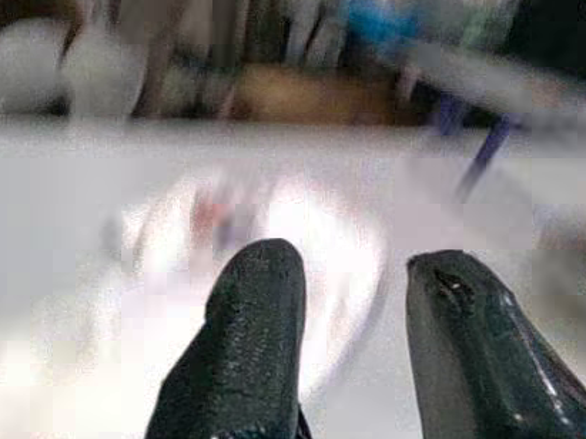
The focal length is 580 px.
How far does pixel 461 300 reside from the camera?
0.076 m

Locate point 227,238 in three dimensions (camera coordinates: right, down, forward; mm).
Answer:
(-47, 14, 423)

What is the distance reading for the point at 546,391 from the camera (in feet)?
0.203

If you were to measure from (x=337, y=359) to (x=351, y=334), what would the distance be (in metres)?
0.030

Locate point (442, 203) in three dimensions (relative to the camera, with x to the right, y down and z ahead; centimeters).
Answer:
(15.6, -1.7, 59.9)

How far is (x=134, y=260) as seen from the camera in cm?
41.4

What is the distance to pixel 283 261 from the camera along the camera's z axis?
0.286 ft

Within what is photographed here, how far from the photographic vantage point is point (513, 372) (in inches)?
2.51

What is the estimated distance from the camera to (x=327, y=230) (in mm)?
467

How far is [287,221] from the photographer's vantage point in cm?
45.7

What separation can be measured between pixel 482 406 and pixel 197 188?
0.470m

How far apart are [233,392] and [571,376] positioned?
0.125 feet

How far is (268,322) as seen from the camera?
72 millimetres

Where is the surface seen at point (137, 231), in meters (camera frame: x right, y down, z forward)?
(-0.119, 0.010, 0.448)

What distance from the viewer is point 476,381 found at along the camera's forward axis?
6.5 centimetres
